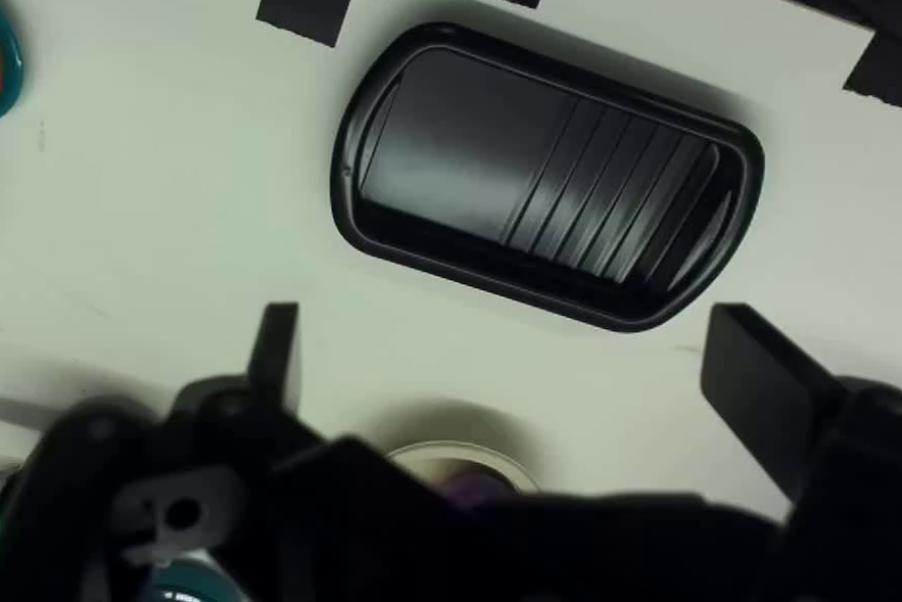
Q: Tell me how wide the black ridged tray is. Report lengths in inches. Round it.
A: 6 inches
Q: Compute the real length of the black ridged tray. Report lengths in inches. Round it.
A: 10 inches
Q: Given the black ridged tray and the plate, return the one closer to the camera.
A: The black ridged tray
